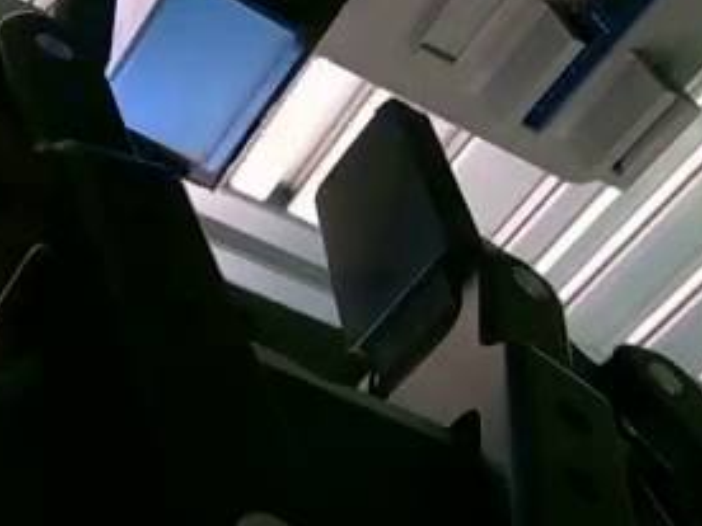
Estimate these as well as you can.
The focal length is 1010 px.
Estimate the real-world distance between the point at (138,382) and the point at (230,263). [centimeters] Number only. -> 29.3
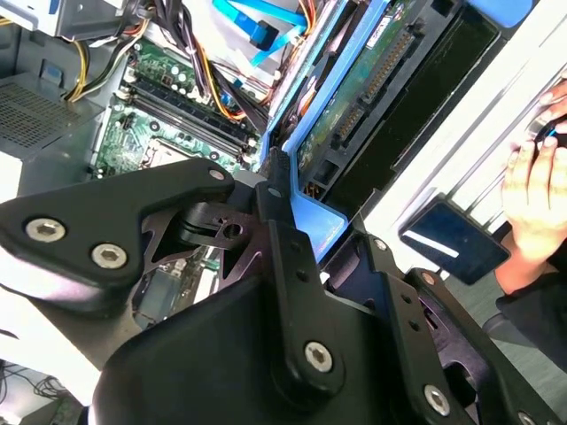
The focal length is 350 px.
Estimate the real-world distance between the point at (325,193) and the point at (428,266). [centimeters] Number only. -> 44.2
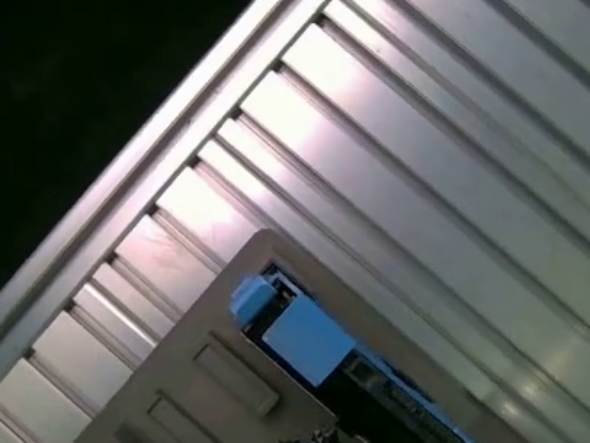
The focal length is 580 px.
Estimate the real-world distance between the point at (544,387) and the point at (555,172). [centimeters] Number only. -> 13.3
